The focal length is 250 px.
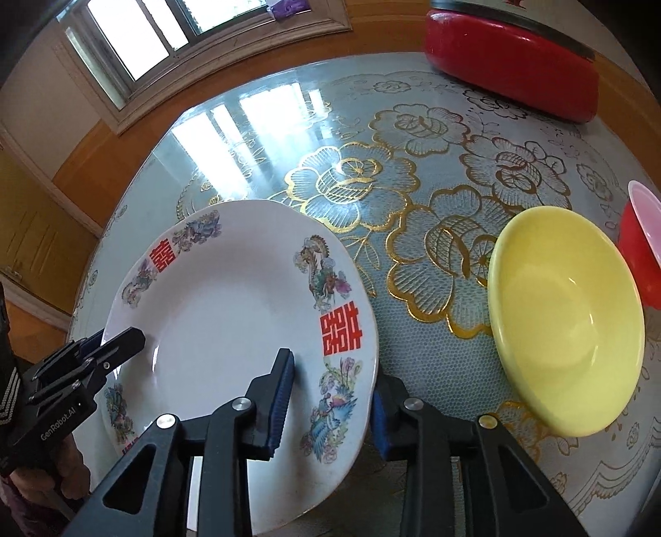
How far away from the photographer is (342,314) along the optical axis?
0.114 meters

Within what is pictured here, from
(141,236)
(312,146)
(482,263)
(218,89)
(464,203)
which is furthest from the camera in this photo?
(218,89)

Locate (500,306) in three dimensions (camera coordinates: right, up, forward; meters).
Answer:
(0.071, -0.008, 0.085)

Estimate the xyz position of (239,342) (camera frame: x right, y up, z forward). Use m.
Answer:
(-0.054, -0.034, 0.150)

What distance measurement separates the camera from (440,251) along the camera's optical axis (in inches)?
5.88

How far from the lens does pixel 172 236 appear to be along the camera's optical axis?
171mm

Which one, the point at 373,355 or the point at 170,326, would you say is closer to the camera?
the point at 373,355

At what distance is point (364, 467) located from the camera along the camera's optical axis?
10.8 cm

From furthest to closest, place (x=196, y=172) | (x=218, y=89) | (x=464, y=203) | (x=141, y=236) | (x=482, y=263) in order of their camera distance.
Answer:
(x=218, y=89)
(x=196, y=172)
(x=141, y=236)
(x=464, y=203)
(x=482, y=263)

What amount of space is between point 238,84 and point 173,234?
46.54 inches

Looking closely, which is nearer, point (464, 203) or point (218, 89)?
point (464, 203)

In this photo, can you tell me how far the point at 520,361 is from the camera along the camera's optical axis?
0.103 meters

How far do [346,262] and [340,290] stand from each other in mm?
13

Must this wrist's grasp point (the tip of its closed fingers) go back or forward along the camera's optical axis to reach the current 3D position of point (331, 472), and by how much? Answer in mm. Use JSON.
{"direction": "back", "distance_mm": 48}

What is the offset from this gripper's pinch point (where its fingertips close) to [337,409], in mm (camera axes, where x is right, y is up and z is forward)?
(4, -13, -33)

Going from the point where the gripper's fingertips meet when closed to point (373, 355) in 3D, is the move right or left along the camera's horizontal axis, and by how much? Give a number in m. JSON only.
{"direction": "right", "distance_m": 0.018}

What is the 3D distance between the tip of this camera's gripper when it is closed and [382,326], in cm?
3.6

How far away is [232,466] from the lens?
5.0 cm

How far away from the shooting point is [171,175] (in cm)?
29.9

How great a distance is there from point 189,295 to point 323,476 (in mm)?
155

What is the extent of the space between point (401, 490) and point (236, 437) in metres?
0.096

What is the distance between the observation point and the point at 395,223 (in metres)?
0.166

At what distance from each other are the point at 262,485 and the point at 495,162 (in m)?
0.285

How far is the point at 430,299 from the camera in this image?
0.454 feet

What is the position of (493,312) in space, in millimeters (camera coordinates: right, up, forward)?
(67, -10, 85)

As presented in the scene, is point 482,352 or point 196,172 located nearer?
point 482,352

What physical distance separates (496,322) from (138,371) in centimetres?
22.3
